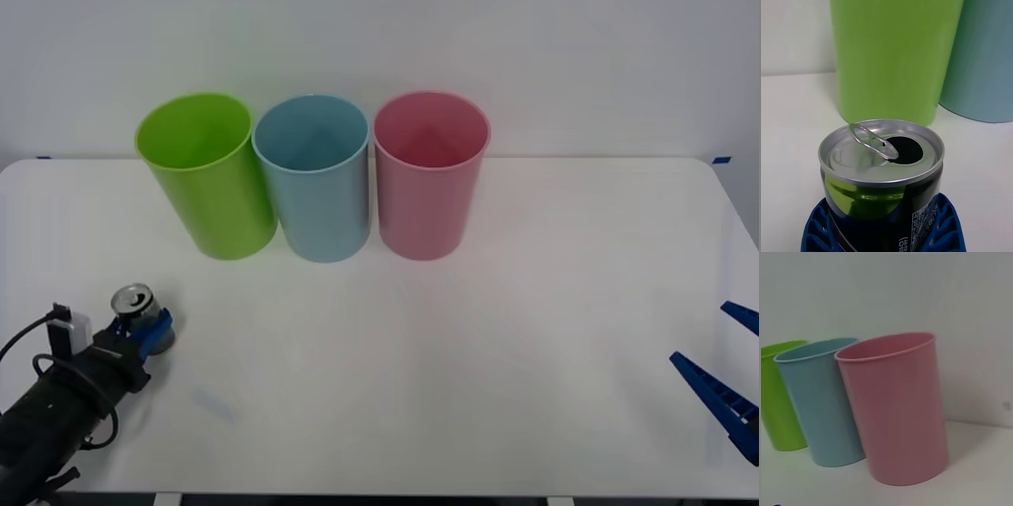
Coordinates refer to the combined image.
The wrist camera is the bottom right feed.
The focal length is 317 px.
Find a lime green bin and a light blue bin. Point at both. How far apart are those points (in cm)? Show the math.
Lime green bin: pixel (772, 394), depth: about 64.9 cm
Light blue bin: pixel (821, 402), depth: about 54.5 cm
Difference in the image plane: about 12.9 cm
Depth difference = 64.9 - 54.5 = 10.4 cm
Straight-line distance = sqrt(difference in the image plane^2 + depth difference^2) = sqrt(12.9^2 + 10.4^2) = 16.6 cm
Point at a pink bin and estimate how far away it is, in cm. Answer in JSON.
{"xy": [897, 407], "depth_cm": 44.9}
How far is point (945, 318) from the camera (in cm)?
56.4
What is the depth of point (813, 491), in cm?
55.6
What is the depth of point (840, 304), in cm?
69.0
